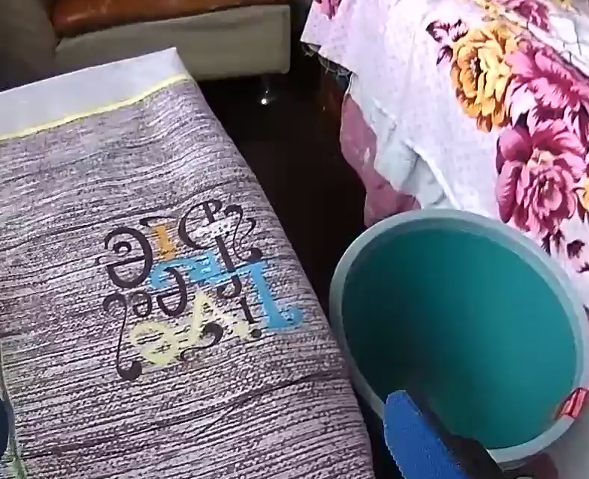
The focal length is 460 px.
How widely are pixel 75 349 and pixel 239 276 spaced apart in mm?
106

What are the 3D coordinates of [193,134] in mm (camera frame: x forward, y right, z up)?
(368, -81, 88)

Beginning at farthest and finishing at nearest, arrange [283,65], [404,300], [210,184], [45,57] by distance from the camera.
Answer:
[283,65]
[45,57]
[404,300]
[210,184]

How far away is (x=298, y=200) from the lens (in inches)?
44.29

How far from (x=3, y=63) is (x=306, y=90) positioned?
0.915 m

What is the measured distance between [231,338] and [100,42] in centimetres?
104.9

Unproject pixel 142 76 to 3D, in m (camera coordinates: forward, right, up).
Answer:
(0.455, -0.157, 0.178)

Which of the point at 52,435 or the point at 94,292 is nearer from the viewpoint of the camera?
the point at 52,435

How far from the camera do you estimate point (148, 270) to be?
0.279 m

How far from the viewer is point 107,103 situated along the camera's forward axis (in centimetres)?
42.6

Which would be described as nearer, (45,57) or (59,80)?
(59,80)

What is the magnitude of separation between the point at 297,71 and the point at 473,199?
3.411ft

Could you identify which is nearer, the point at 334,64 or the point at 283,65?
the point at 334,64

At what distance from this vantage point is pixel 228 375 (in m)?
0.229

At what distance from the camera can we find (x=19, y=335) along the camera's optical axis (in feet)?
0.770

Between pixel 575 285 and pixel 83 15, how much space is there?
1163 millimetres

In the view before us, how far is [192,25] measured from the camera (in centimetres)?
106.6

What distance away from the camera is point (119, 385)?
0.724ft

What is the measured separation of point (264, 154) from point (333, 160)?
0.612 ft

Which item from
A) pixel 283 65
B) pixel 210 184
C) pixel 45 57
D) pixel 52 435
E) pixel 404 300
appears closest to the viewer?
pixel 52 435

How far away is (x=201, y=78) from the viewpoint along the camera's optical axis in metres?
1.195

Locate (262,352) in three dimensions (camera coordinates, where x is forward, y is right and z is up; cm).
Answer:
(23.9, -1.6, -6.0)

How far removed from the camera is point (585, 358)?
315mm
